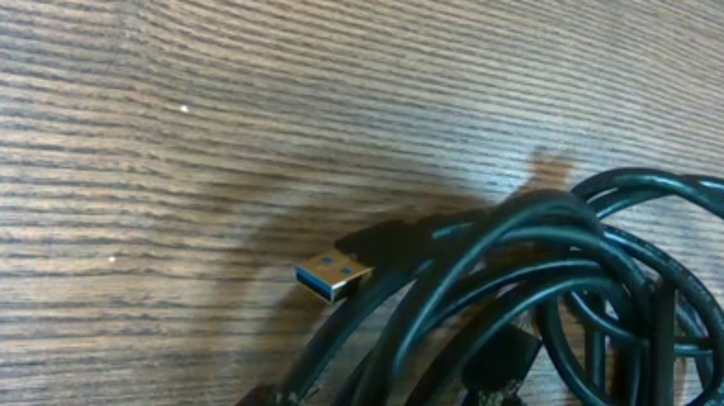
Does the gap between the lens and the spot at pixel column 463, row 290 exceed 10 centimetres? Yep.
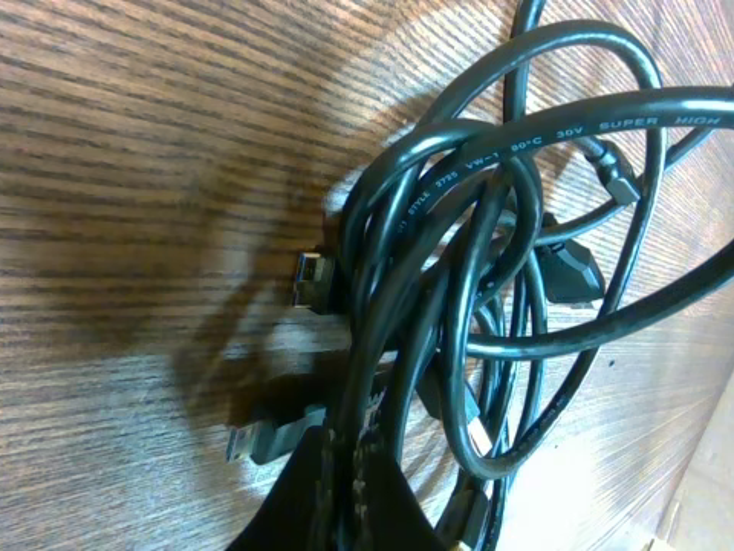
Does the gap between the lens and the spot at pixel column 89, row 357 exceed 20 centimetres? Nope.
